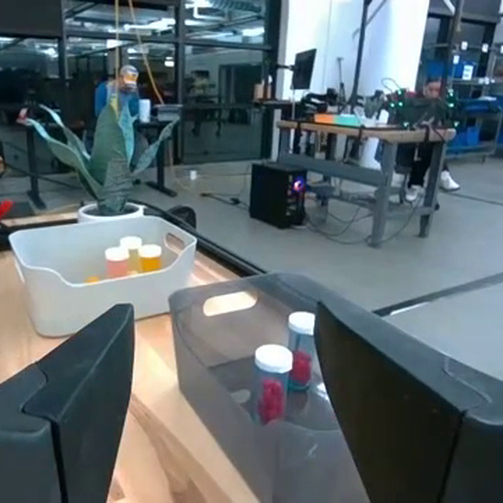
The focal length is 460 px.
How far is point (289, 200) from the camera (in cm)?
355.7
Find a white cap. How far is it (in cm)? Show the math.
Pixel: (273, 355)
Edge pixels: (254, 358), (292, 358)
Span in the image = 292 - 254 = 38 px
Actual span ≈ 2.6 cm
Depth = focal length · actual span / span in the image = 460 · 2.6 / 38 = 31.5 cm
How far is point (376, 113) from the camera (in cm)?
329.2
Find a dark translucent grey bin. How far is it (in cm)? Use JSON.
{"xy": [288, 454], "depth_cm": 24.3}
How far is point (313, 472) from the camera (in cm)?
24.0
